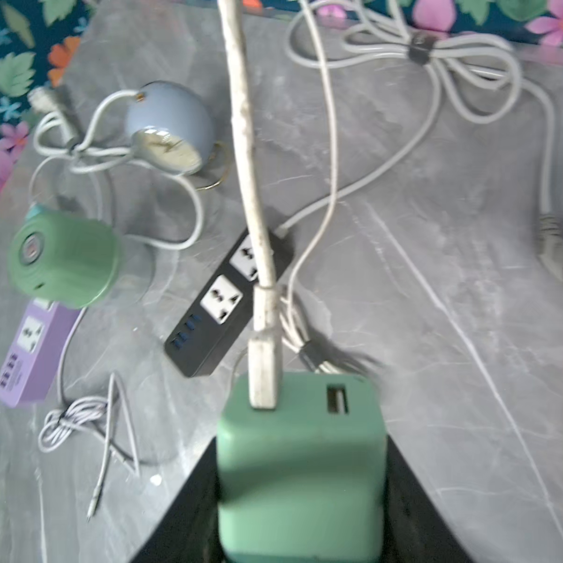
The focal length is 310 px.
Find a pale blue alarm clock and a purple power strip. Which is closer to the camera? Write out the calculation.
Pale blue alarm clock: at (169, 120), depth ≈ 30.9 cm
Purple power strip: at (37, 346), depth ≈ 38.2 cm
Compare the depths: 30.9 < 38.2
Answer: pale blue alarm clock
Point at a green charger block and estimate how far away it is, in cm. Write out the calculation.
Location: (300, 456)
Edges: (217, 467), (386, 467)
Apparent size = 386 - 217 = 169 px
Physical size ≈ 3.9 cm
Distance from the camera = focal length · physical size / apparent size = 310 · 3.9 / 169 = 7.2 cm
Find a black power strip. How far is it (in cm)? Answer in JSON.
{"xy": [209, 327], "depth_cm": 31.6}
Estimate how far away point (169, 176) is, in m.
0.372
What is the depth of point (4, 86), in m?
0.532
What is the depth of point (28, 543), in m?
0.366
